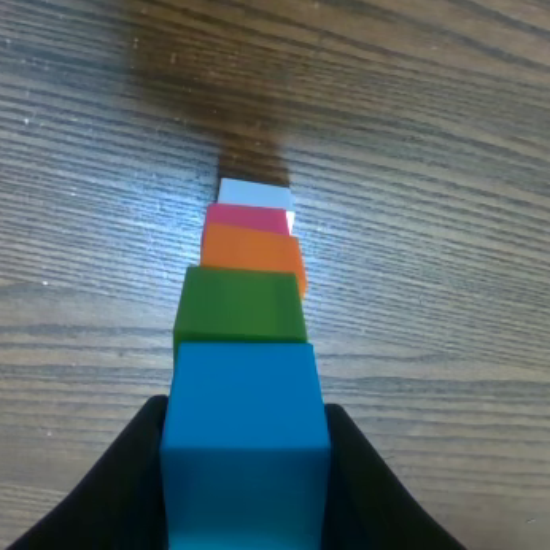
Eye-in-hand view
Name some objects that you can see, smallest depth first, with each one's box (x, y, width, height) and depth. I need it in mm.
green block: [173, 267, 134, 91], 107 mm
orange block: [200, 223, 107, 74], 132 mm
light blue block: [218, 178, 78, 52], 186 mm

